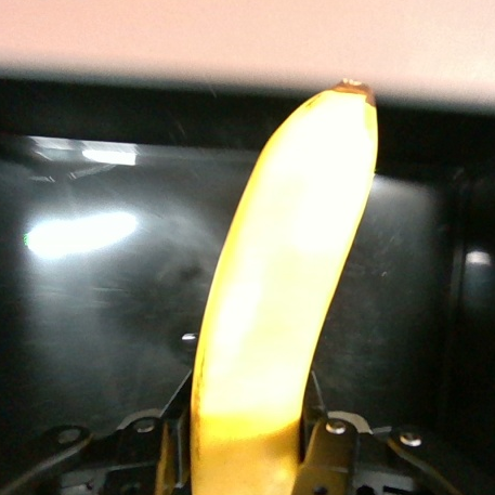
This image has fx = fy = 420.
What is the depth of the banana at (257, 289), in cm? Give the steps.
Actual span: about 3.6 cm
Endpoints: (213, 281), (331, 303)
Apparent span = sqrt((331 - 213)^2 + (303 - 281)^2) = 120 px
Distance = focal length * actual span / apparent span = 420 * 3.6 / 120 = 12.6 cm
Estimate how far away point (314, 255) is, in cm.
12.0
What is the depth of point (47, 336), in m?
0.243
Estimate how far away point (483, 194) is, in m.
0.228
